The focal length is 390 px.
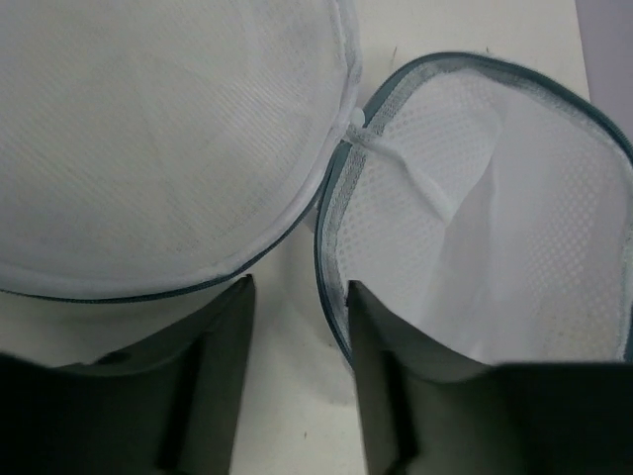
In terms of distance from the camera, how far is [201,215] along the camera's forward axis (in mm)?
151

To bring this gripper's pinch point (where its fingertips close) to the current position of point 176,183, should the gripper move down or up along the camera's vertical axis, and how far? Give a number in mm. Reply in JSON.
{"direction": "up", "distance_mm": 38}

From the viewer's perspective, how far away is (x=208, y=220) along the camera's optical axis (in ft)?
0.503

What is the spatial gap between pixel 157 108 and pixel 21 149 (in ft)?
0.142

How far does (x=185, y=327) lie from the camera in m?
0.095

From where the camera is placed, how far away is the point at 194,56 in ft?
0.461

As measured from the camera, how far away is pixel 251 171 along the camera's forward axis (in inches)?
6.49

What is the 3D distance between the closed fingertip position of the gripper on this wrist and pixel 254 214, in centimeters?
4.0

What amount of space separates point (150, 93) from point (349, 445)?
23.0cm

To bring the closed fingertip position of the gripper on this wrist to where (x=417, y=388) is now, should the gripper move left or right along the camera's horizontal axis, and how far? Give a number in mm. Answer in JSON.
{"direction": "right", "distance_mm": 17}

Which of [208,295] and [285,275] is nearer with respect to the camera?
[208,295]

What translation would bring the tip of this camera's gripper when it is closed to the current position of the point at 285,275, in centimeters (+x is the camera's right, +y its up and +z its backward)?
(-0.8, 0.1, -3.8)

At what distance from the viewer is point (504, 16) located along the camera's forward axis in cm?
32.8

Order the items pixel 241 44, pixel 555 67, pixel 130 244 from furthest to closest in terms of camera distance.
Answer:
pixel 555 67 → pixel 241 44 → pixel 130 244

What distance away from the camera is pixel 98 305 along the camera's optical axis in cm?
12.8

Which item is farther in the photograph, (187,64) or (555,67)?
(555,67)

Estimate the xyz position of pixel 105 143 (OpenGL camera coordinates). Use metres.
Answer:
(-0.067, 0.031, -0.123)

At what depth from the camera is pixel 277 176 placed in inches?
6.86

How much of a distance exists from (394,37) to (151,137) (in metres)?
0.159

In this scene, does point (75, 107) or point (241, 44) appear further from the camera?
point (241, 44)

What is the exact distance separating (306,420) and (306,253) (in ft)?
0.310

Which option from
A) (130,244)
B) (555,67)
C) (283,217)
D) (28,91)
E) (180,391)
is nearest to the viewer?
(180,391)

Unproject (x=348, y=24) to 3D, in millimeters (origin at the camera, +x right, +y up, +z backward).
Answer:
(17, 109, -195)

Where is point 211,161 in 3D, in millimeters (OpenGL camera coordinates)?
(-41, 31, -151)

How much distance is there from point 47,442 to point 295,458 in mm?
199

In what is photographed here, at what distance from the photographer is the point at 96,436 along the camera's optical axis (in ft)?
0.157

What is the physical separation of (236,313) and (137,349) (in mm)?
34
